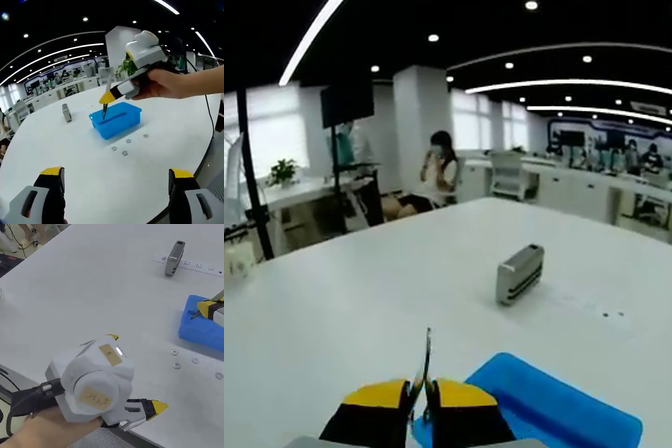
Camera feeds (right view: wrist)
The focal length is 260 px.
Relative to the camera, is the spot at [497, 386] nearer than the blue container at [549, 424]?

No

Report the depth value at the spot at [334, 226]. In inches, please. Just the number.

96.0

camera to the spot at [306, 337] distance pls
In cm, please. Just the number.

29.9

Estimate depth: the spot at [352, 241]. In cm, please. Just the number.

67.2

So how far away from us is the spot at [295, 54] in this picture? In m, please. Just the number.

2.317

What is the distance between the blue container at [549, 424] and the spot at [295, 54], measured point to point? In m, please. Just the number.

3.781

